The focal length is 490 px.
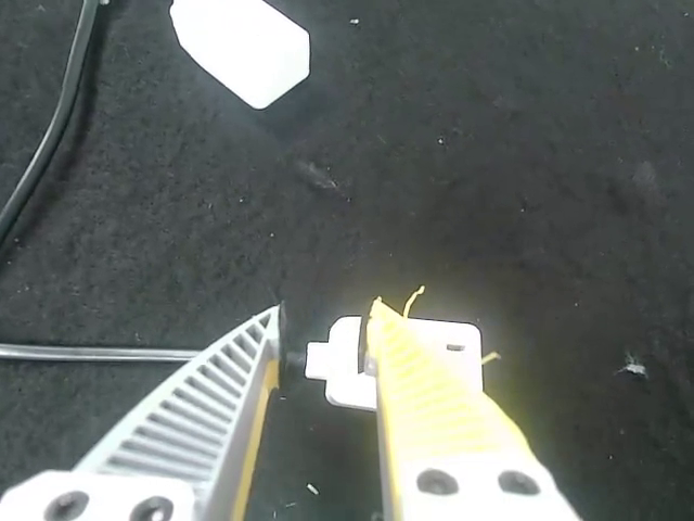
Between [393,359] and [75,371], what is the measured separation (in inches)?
4.35

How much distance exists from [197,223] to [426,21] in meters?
0.151

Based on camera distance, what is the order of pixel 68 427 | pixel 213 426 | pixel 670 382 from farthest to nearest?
pixel 670 382
pixel 68 427
pixel 213 426

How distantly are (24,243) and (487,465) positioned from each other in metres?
0.163

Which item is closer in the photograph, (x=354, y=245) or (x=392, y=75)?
(x=354, y=245)

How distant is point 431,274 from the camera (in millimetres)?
193

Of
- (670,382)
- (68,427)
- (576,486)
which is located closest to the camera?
(68,427)

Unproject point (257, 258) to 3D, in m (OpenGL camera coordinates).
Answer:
(-0.028, -0.002, -0.182)

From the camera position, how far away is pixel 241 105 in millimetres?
203

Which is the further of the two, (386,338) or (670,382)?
(670,382)

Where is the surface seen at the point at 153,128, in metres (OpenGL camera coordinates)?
(-0.070, 0.048, -0.192)

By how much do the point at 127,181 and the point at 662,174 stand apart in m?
0.236

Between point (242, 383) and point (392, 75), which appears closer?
point (242, 383)

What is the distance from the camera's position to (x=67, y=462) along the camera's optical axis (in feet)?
0.491

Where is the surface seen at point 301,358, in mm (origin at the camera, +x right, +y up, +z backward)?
(-11, -37, -173)

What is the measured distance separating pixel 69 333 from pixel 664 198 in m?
0.253

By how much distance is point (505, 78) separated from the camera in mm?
237

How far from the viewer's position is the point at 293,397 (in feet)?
0.553

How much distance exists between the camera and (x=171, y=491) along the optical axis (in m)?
0.070

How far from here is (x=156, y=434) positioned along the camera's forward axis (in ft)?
0.281

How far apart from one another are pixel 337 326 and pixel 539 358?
0.082m

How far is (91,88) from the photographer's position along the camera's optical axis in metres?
0.194

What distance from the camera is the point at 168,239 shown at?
0.178 metres
